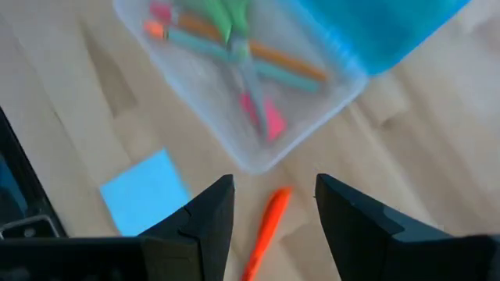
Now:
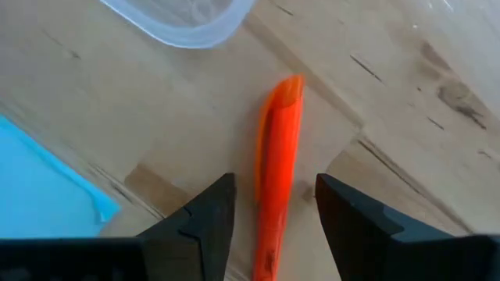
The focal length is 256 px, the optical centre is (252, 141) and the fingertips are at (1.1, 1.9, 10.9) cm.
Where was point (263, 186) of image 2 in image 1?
[259, 236]
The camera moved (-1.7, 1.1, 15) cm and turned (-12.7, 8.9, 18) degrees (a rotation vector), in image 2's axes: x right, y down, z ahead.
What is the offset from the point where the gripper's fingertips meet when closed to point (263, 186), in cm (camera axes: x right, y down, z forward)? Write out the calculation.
Match in image 1: (259, 236)
Lens distortion: small
With the camera's turn undone = (259, 236) rotated by (12.7, -8.9, -18) degrees = (239, 176)
Shift in x = 239 - 263 = -24 px
Pixels from centre = 239 - 252 = -13 px
Depth = (focal length * move right - pixels from centre * move ahead) / shift = (256 * (-1.7) - (-13) * 15) / (-24) = (-435.2 - (-195)) / (-24) = -240.2 / (-24) = 10.0 cm
Right of the camera = (x - centre x) * depth / focal length = (263 - 252) * 10.0 / 256 = 0.4 cm
Down from the camera = (y - centre y) * depth / focal length = (186 - 141) * 10.0 / 256 = 1.8 cm
From the fingertips = (right, down, depth) - fingertips = (0.4, 1.8, 10.0) - (1.1, 1.9, 10.9) = (-0.7, -0.1, -0.9) cm
Is that point where the fingertips would close? yes
